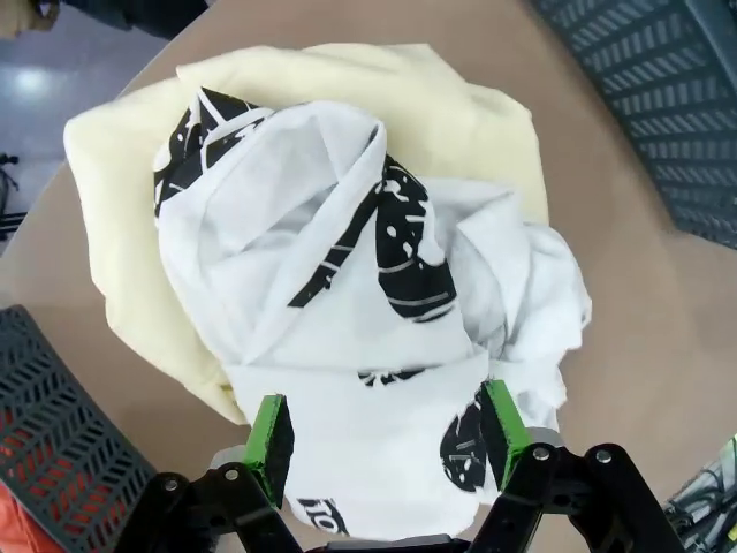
Taking the spot at pixel (521,490) as the reference, the white garment at (346,288) is farther away by 94mm.
The estimated distance from the spot at pixel (521,490) to the white garment at (346,288) is 114mm.
Of the two, the pale yellow garment at (461,115) and the spot at pixel (473,487), the farther is the spot at pixel (473,487).
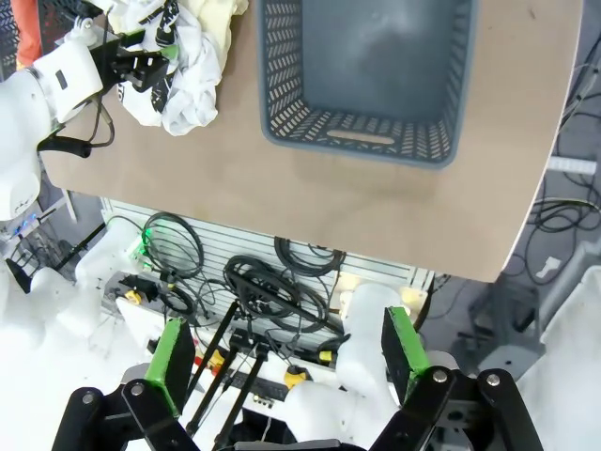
The estimated distance from the spot at pixel (422,47) to the white garment at (183,75) is 335mm.
Of the two, the spot at pixel (500,306) and the white garment at (183,75), the farther is the spot at pixel (500,306).
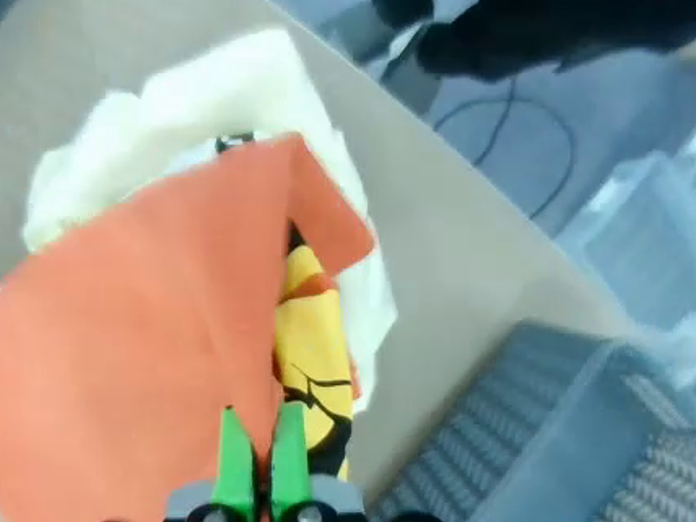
The estimated distance from the spot at pixel (402,501) to the spot at pixel (314,129) is 268mm.
Of the two, the spot at pixel (669,210) and the spot at pixel (314,129), the farther is the spot at pixel (669,210).
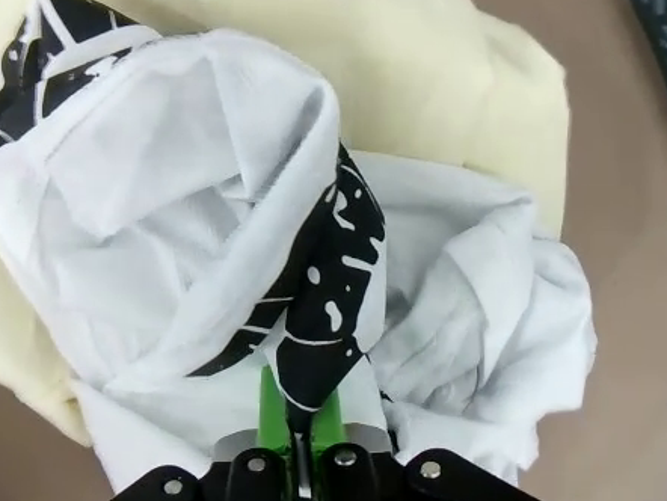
The estimated distance from the spot at pixel (273,344) to the yellow garment at (430,39) is 93mm.
Of the two, the spot at pixel (184,488) and the yellow garment at (430,39), the farther is the yellow garment at (430,39).
